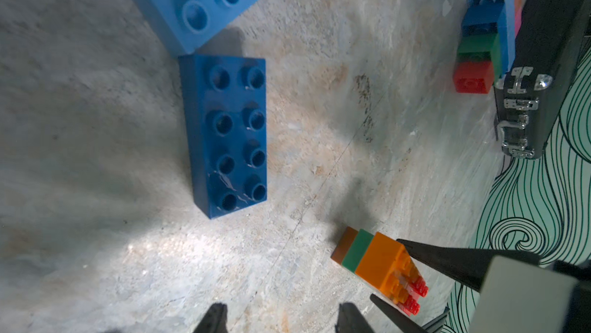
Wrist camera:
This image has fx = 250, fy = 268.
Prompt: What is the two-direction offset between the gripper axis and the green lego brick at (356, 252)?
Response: The alignment correction needed for the green lego brick at (356, 252) in the tool frame is 2.2 inches right and 1.8 inches down.

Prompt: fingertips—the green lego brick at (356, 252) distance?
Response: Around 4.2 inches to the green lego brick at (356, 252).

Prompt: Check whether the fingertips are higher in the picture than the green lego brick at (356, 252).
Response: No.

